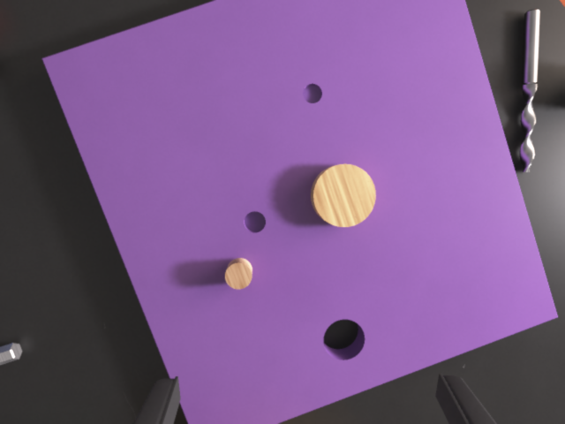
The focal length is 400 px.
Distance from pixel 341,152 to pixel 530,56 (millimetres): 112
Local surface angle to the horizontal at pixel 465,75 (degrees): 0
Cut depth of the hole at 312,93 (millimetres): 3
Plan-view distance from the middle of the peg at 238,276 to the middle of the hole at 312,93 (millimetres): 94
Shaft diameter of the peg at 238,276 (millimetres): 13
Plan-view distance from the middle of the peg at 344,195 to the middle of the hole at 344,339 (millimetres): 74
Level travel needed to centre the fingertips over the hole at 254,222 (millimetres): 49
